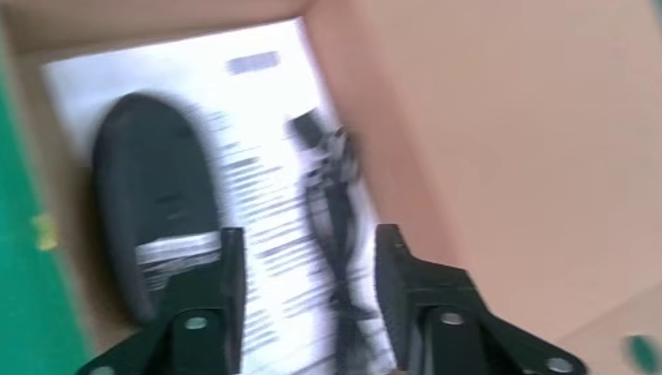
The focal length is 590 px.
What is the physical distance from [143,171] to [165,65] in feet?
0.224

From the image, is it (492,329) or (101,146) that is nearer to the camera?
(492,329)

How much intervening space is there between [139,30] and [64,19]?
0.126ft

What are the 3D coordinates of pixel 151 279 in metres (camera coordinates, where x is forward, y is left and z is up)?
(0.236, 0.074, -0.038)

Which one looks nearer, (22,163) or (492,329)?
(492,329)

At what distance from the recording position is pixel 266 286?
29.4cm

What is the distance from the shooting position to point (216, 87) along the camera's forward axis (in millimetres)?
301

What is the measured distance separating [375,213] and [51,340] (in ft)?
0.578

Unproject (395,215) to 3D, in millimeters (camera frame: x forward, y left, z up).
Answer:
(317, -33, -15)

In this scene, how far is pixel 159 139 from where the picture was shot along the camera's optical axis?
0.255 m

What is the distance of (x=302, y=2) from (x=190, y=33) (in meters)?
0.061

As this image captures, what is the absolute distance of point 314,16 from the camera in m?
0.321

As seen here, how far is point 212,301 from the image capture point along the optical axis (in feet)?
0.422

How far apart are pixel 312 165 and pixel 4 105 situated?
0.155 m

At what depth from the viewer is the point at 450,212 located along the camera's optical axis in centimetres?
29.4

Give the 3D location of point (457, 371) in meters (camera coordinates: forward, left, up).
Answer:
(0.109, -0.023, -0.034)

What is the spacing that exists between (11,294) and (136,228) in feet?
0.225

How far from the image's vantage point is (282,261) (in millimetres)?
302

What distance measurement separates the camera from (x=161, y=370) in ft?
0.377

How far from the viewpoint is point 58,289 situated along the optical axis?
0.257 m
